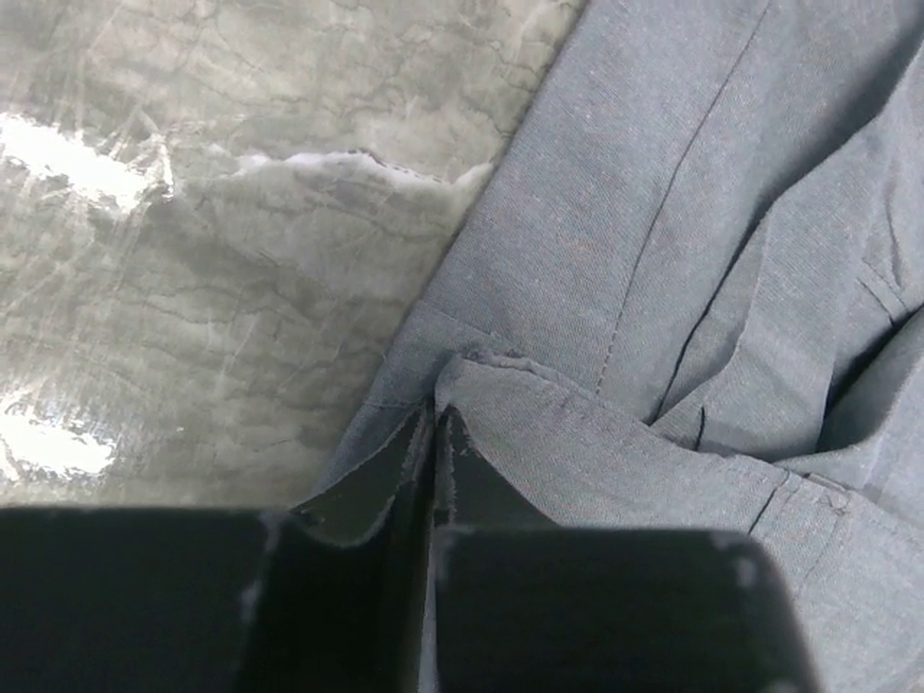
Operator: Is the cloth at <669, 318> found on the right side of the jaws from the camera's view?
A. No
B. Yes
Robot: B
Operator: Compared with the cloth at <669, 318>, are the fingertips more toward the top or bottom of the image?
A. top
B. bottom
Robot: B
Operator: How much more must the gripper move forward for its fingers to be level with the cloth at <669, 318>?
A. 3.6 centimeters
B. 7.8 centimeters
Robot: A
